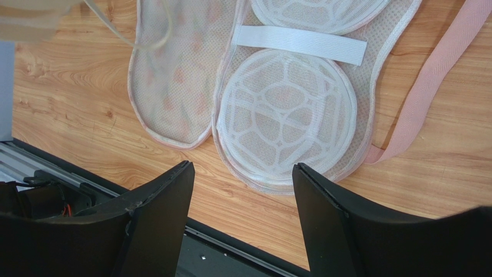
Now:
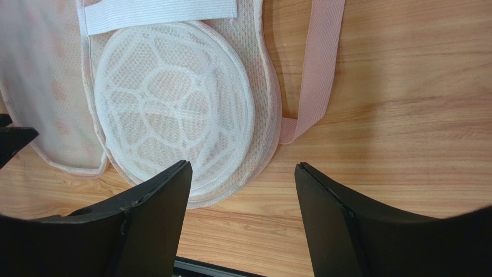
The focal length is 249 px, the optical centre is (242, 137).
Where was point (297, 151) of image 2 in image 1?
[371, 172]
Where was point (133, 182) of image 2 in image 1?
[228, 161]
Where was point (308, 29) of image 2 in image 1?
[409, 88]
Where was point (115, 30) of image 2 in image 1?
[264, 48]
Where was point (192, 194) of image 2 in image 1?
[278, 183]
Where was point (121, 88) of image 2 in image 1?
[246, 88]
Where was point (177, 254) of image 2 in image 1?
[228, 233]
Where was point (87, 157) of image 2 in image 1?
[180, 132]
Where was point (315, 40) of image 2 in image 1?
[413, 97]
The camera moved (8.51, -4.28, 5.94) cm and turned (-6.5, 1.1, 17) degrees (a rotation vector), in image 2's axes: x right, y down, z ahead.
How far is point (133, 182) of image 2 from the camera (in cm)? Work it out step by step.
Same point in image 1: (228, 161)
Lens distortion: small
Corrected for the turn = (228, 161) rotated by (6.5, -1.1, -17) degrees = (227, 137)
Parallax in x = 227 − 133 = 94 px
Pixels from centre = 227 − 242 = -15 px
Depth = (focal length × move right − pixels from centre × move ahead) ÷ parallax = (249 × 8.51 − (-15) × 5.94) ÷ 94 = (2118.99 − (-89.1)) ÷ 94 = 2208.09 ÷ 94 = 23.5 cm
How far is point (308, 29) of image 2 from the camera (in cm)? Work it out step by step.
Same point in image 1: (409, 88)
Lens distortion: small
Corrected for the turn = (409, 88) rotated by (6.5, -1.1, -17) degrees = (382, 11)
Parallax in x = 382 − 308 = 74 px
Pixels from centre = 382 − 242 = 140 px
Depth = (focal length × move right − pixels from centre × move ahead) ÷ parallax = (249 × 8.51 − 140 × 5.94) ÷ 74 = (2118.99 − 831.6) ÷ 74 = 1287.39 ÷ 74 = 17.4 cm
